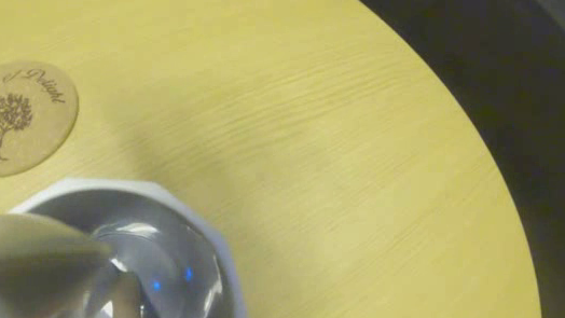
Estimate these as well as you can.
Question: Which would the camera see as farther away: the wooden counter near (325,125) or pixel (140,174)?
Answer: the wooden counter near (325,125)

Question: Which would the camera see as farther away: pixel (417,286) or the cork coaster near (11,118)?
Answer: pixel (417,286)

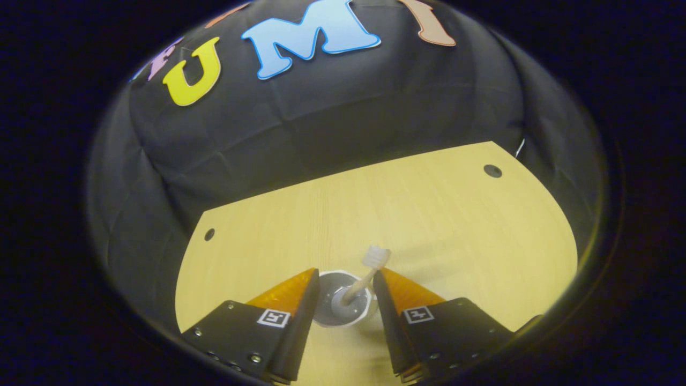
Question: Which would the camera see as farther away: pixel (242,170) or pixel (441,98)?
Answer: pixel (242,170)

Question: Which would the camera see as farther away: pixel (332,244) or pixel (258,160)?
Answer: pixel (258,160)

